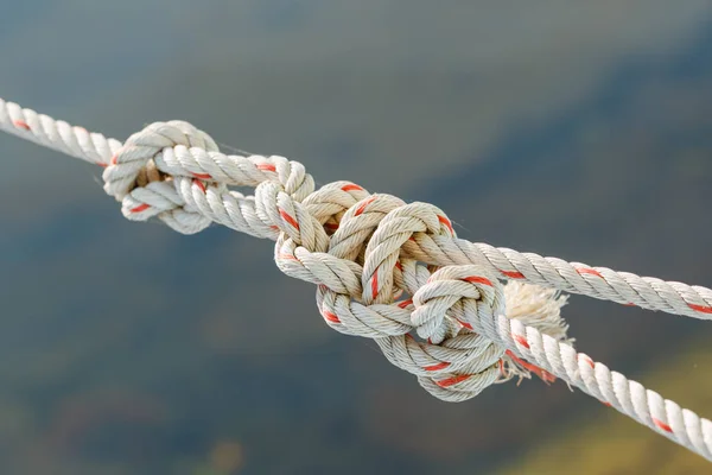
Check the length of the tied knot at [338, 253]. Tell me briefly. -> around 175 millimeters
